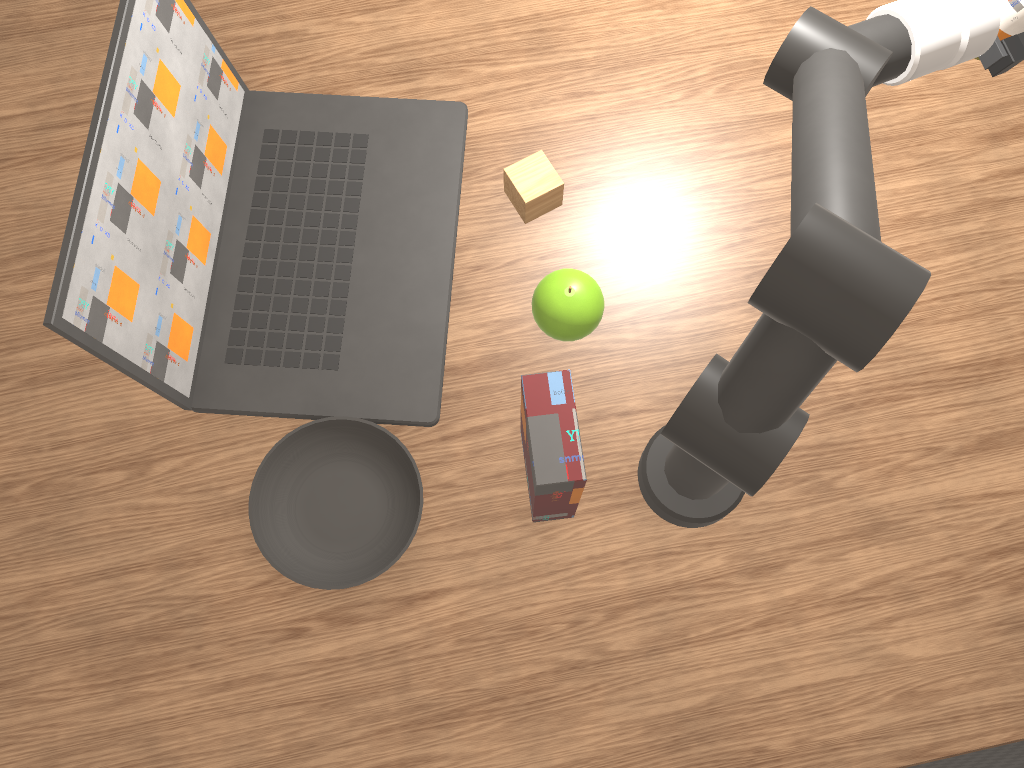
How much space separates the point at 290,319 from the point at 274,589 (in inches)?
10.23

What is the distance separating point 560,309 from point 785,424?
0.27m

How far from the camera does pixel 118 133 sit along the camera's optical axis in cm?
74.5

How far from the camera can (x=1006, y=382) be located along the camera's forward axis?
0.89 m

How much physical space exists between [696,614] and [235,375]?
0.49 metres

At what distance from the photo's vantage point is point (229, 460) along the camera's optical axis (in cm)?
87.1

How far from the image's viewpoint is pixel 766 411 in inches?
24.73

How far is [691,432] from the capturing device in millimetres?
662

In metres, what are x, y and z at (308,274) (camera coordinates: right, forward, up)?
(-0.204, 0.916, 0.110)

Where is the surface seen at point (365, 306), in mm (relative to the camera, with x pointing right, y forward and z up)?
(-145, 906, 77)

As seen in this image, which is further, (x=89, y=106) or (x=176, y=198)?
(x=89, y=106)

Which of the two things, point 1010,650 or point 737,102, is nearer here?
point 1010,650

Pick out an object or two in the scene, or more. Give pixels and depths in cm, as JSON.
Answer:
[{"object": "laptop", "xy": [259, 235], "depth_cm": 92.9}, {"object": "cube", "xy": [533, 186], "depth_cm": 90.9}]

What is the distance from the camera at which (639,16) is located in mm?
1024

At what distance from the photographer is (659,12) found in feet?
3.36

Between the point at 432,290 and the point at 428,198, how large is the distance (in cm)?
10.3

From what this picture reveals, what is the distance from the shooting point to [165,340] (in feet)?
2.71

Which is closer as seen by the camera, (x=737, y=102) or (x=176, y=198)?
(x=176, y=198)
